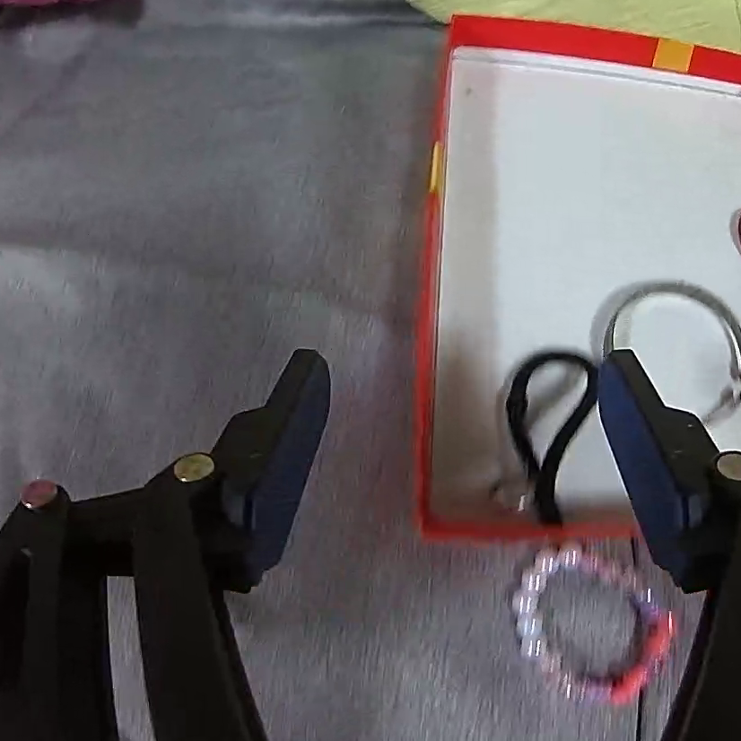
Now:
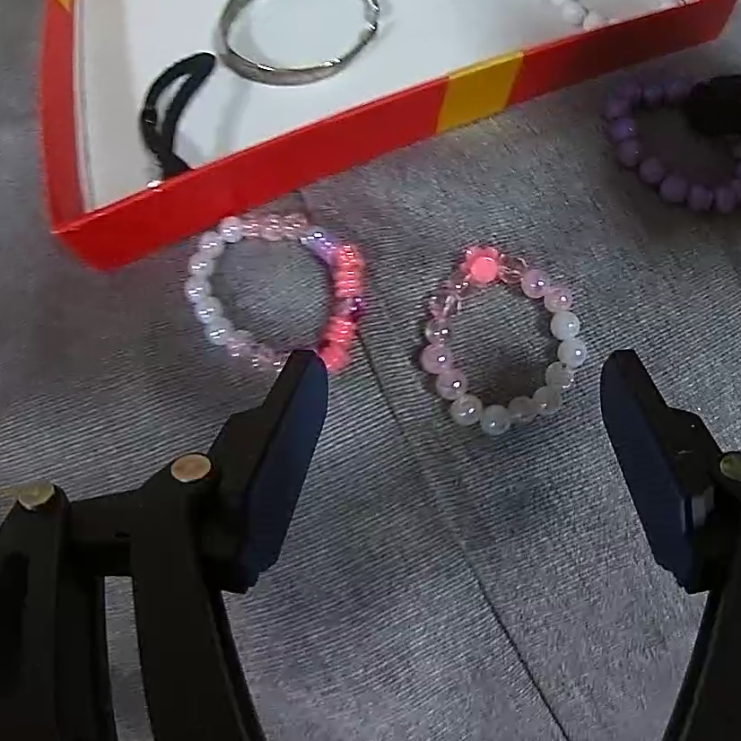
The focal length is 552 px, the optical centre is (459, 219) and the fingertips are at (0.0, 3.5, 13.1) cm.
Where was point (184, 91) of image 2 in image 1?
[577, 414]
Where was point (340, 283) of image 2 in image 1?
[652, 645]
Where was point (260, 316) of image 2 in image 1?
[568, 638]
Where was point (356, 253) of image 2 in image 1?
[671, 621]
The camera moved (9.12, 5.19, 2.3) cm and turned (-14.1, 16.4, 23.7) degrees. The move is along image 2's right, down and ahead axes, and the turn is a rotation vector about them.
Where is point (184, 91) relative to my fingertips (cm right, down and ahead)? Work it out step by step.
Same point in image 1: (577, 414)
Lens distortion: too large to triangulate
Depth: about 15.9 cm
Right of the camera: about -8.9 cm
Down from the camera: about -4.1 cm
Offset = (right, down, depth) - fingertips = (-8.9, -4.1, 15.9) - (0.0, 3.5, 13.1) = (-8.9, -7.6, 2.8) cm
Between the fingers? no
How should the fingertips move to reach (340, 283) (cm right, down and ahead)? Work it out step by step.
Same point in image 1: (652, 645)
Lens distortion: too large to triangulate
Depth: about 14.3 cm
Right of the camera = (x - centre x) * depth / focal length = (340 - 459) * 14.3 / 552 = -3.1 cm
Down from the camera = (y - centre y) * depth / focal length = (283 - 219) * 14.3 / 552 = 1.7 cm
Offset = (right, down, depth) - fingertips = (-3.1, 1.7, 14.3) - (0.0, 3.5, 13.1) = (-3.1, -1.8, 1.2) cm
Between the fingers? no
